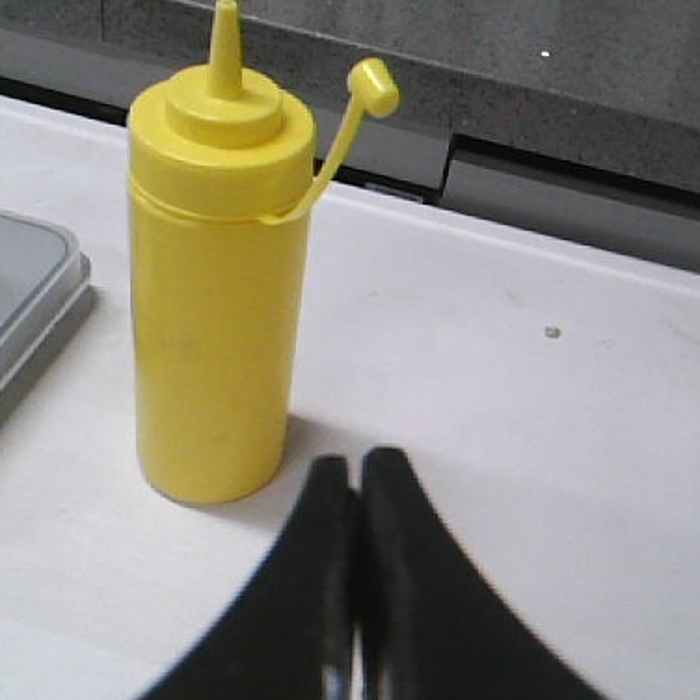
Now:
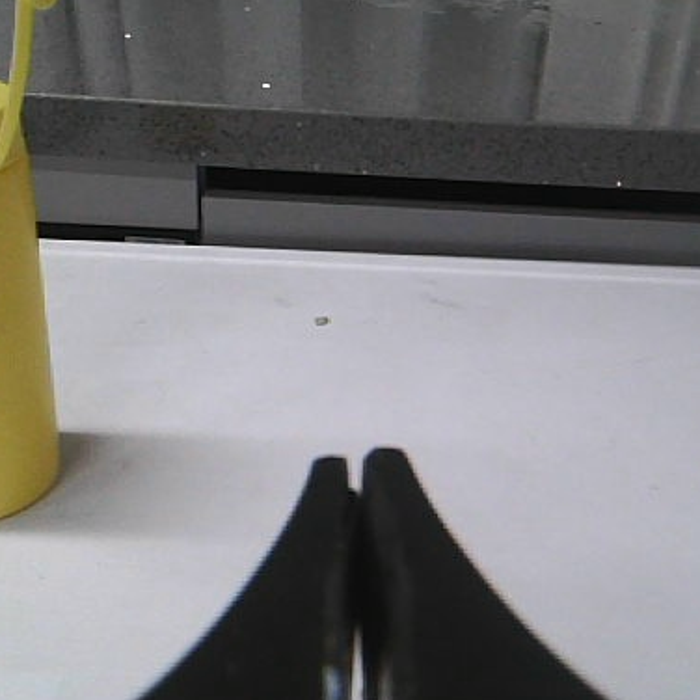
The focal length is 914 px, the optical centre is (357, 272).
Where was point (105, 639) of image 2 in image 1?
hidden
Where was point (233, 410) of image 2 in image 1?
[451, 425]
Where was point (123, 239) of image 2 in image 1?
[363, 185]
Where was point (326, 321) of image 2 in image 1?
[558, 333]
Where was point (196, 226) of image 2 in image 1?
[438, 185]
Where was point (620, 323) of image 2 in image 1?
out of view
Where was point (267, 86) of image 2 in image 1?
[545, 54]
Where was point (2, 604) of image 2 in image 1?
[216, 601]
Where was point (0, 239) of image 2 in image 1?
[275, 274]
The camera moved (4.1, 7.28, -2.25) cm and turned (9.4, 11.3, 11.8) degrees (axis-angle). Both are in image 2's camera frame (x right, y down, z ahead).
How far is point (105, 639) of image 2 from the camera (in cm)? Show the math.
In image 1: hidden, so can't triangulate
Depth by eye ≈ 31.4 cm
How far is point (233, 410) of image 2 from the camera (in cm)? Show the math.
In image 1: (451, 425)
Lens distortion: small
Corrected for the turn = (451, 425) rotated by (-9.4, -11.3, -11.8) degrees = (318, 578)
Disparity in y = 578 − 410 = 168 px
Pixels from centre = 578 − 272 = 306 px
Depth = (focal length × move down − pixels from centre × move ahead) / disparity = (914 × 7.28 − 306 × (-2.25)) / 168 = (6653.92 − (-688.5)) / 168 = 7342.42 / 168 = 43.7 cm
